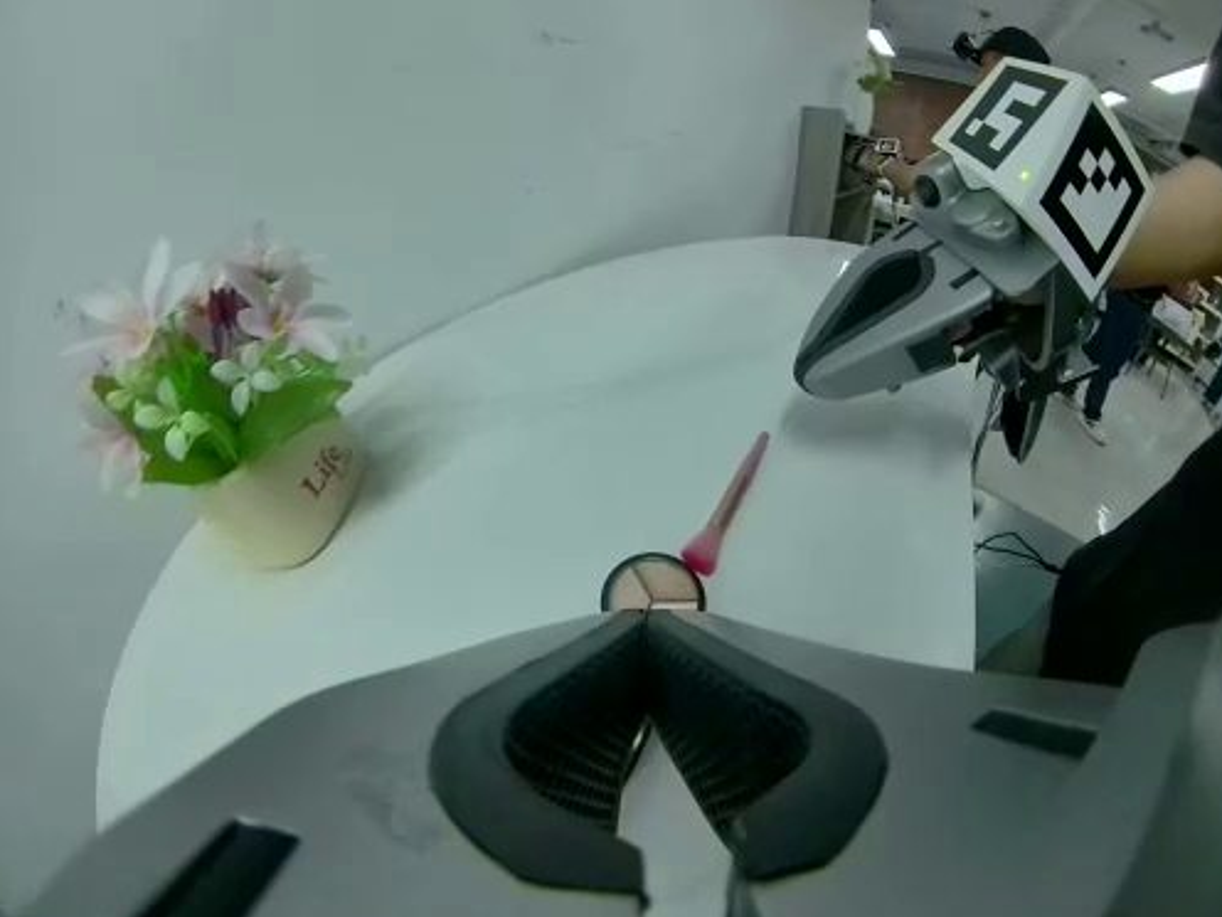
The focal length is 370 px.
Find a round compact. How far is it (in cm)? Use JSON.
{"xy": [646, 582], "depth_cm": 16.9}
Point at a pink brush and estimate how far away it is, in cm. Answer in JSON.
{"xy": [703, 550], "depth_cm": 19.3}
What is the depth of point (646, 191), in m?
0.576
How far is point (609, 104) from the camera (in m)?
0.437
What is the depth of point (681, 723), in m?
0.087
